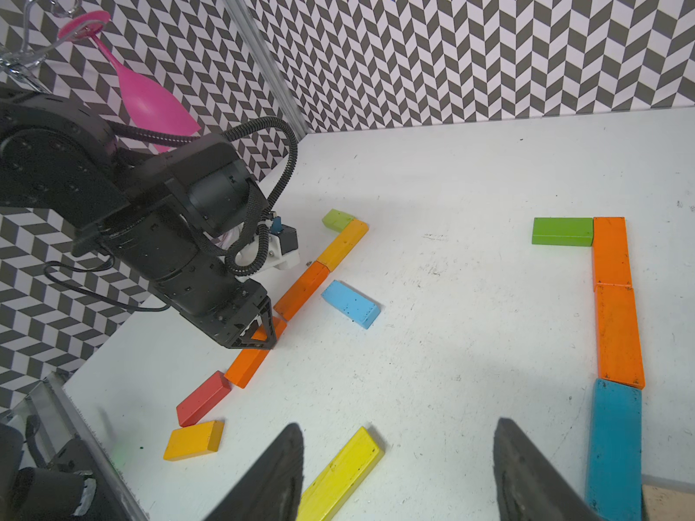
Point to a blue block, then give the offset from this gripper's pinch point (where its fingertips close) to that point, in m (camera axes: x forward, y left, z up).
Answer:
[613, 446], offset (0.091, -0.174, -0.069)

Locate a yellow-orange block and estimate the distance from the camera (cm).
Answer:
(194,439), 33.4 cm

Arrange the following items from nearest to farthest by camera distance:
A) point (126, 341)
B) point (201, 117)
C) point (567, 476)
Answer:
point (567, 476)
point (126, 341)
point (201, 117)

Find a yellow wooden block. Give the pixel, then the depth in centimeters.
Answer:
(340, 469), 25.1 centimeters

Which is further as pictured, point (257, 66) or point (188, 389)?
point (257, 66)

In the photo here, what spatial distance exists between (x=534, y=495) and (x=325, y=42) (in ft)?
2.42

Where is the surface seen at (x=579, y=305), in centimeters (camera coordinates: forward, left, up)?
(26.1, -22.7, -4.1)

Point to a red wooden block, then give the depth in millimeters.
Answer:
(203, 398), 363 millimeters

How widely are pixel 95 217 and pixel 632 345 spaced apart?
1.390 ft

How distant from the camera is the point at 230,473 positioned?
302 mm

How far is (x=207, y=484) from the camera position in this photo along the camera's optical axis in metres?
0.30

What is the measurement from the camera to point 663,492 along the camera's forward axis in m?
0.16

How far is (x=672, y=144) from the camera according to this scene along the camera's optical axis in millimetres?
334

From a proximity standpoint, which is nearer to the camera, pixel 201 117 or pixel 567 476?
pixel 567 476

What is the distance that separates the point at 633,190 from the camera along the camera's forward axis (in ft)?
1.03

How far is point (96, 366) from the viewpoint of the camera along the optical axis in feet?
1.69

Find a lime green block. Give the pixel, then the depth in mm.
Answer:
[338, 218], 494 mm

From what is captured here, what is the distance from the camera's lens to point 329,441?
0.918 ft

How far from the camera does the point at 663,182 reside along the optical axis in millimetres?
306

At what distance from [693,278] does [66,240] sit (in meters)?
0.88

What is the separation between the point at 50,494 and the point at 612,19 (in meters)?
0.83

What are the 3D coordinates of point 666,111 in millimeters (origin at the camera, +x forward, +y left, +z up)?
(372, -454, 200)

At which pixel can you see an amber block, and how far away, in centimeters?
[344, 244], 44.3 centimeters
